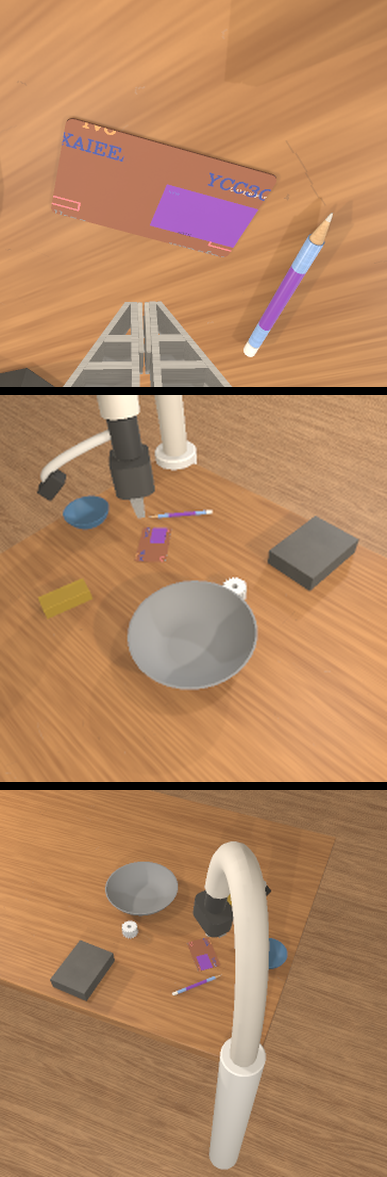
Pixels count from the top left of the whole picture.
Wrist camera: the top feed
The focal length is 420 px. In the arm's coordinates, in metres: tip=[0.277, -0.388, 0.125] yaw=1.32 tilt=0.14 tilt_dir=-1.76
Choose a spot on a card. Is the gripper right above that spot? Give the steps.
Card: at (155, 188)
Where the gripper would land: (159, 175)
Gap right in the image ~ -0.001 m
Gap up in the image ~ -0.008 m
Image right, in the arm's axes = (cos(yaw), sin(yaw)) = (cos(1.32), sin(1.32)) = (0.248, 0.969)
Image up, in the arm's axes = (-sin(yaw), cos(yaw)) = (-0.969, 0.248)
Move = gap right * image right + gap up * image up = -0.001 * (0.248, 0.969) + (-0.008) * (-0.969, 0.248) = (0.008, -0.003) m
New position = tip + move = (0.277, -0.388) + (0.008, -0.003) = (0.285, -0.391) m
Length of the move = sqrt(0.008**2 + (-0.003)**2) = 0.009 m
Lined up (within 0.02 m)? 0.009 < 0.02, so yes
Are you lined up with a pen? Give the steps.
Pen: at (288, 286)
Where the gripper would land: (159, 175)
Gap right in the image ~ 0.065 m
Gap up in the image ~ -0.057 m
Image right, in the arm's axes = (cos(yaw), sin(yaw)) = (cos(1.32), sin(1.32)) = (0.248, 0.969)
Image up, in the arm's axes = (-sin(yaw), cos(yaw)) = (-0.969, 0.248)
Move = gap right * image right + gap up * image up = 0.065 * (0.248, 0.969) + (-0.057) * (-0.969, 0.248) = (0.071, 0.049) m
New position = tip + move = (0.277, -0.388) + (0.071, 0.049) = (0.348, -0.339) m
Length of the move = sqrt(0.071**2 + 0.049**2) = 0.086 m
Lined up (within 0.02 m)? 0.086 >= 0.02, so no
